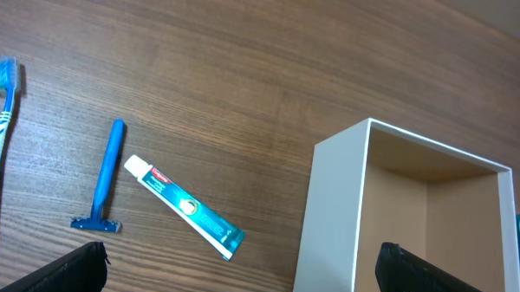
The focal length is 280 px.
Input: In the image, is the blue-white toothbrush at (4, 76) down or up with respect to the blue plastic razor at (85, 223)?
Output: Up.
Input: Does the blue-white toothbrush at (4, 76) show up to the right of the hand in the frame?
Output: No.
Input: Which lateral direction should the end effector move to get clear of the small toothpaste tube at (222, 234)?
Output: Right.
Input: Which direction, right or left, would a robot push the small toothpaste tube at (222, 234) to get it to the blue plastic razor at (85, 223)?
Output: Left.
